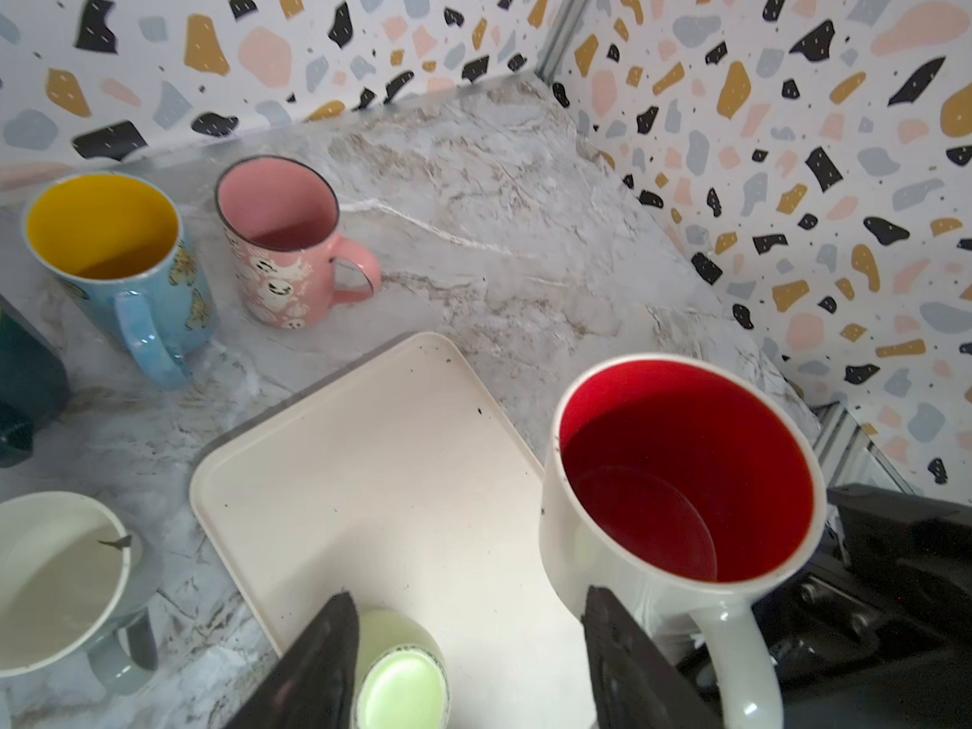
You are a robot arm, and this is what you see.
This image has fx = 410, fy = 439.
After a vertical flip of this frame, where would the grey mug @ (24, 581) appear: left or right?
left

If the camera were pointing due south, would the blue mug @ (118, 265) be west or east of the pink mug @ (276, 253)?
east

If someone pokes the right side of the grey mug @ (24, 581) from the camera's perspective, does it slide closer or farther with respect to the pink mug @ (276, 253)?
farther

